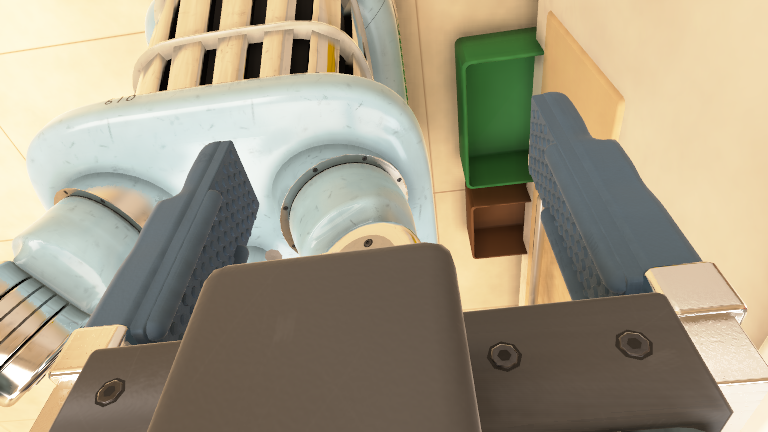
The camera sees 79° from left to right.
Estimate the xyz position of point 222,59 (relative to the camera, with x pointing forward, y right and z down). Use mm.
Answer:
(654, -224, -217)

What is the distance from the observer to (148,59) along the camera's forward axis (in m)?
0.694

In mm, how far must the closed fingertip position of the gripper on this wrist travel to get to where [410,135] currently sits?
397

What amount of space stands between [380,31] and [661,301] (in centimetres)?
80.6

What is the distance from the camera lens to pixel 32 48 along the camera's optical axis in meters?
0.989

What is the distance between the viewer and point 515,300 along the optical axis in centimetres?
151.8

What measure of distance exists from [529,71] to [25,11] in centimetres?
103.5

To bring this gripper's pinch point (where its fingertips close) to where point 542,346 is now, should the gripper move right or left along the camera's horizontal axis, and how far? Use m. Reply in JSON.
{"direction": "right", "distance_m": 0.023}

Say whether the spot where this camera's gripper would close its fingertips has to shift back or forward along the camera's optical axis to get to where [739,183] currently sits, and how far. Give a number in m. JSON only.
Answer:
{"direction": "forward", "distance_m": 0.206}

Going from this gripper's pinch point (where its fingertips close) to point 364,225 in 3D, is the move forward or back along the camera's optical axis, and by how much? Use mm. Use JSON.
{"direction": "forward", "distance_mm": 299}

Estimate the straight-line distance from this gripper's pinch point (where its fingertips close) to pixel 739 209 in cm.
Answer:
34.7

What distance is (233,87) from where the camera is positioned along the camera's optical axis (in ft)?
1.738

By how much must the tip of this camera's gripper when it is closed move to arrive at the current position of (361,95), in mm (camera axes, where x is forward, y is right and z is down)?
(360, -25, -112)

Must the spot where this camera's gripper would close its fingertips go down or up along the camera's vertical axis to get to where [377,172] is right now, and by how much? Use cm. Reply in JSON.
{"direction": "up", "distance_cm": 2.8}

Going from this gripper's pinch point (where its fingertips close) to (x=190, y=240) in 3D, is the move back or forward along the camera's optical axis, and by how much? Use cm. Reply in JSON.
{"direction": "back", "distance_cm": 4.0}

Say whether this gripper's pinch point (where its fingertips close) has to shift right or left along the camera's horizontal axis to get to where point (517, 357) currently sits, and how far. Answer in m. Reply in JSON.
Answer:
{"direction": "right", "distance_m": 0.019}

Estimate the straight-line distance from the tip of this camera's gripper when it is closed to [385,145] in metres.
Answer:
0.390

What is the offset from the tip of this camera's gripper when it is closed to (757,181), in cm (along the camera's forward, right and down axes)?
(18.6, 27.2, -0.5)

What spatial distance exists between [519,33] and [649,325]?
3.199ft

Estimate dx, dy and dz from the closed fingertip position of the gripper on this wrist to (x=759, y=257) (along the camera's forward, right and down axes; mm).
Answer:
(192, 279, 51)
